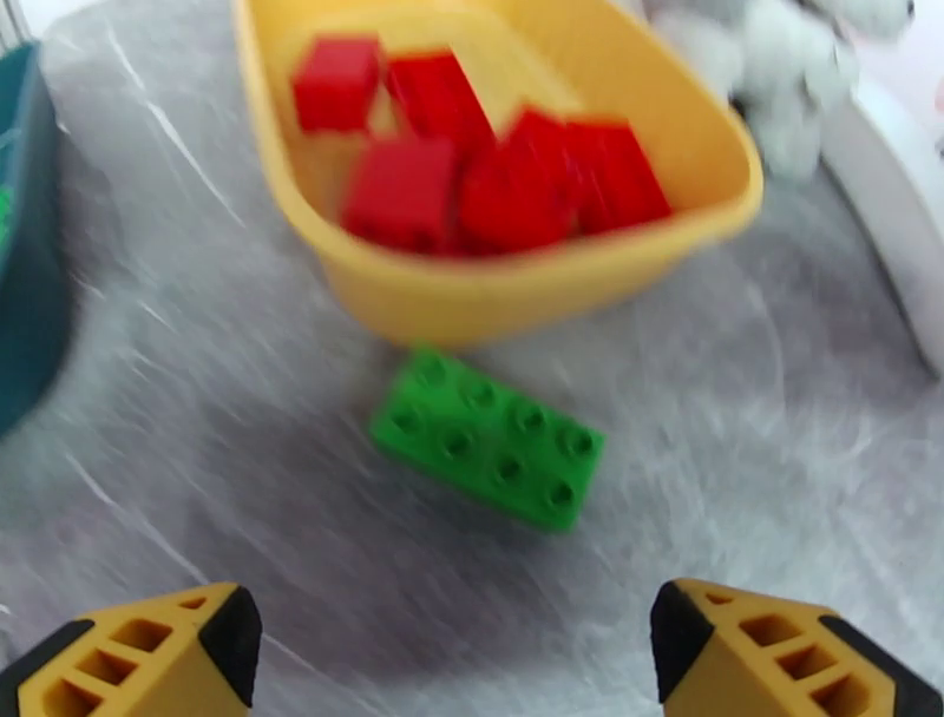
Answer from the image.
**How far is the green brick at (450,421) from the end effector fingertips? Answer in a sentence.**
It measures 5.9 cm.

**how do i move the hand so it points straight at the yellow tub at (568,56), left/right and up/down
Tell me briefly.**
5.4 cm right and 13.0 cm up, roughly.

**Give the along-axis distance from the fingertip plane to the yellow tub at (568,56). Tell me briefly.**
20.0 cm.

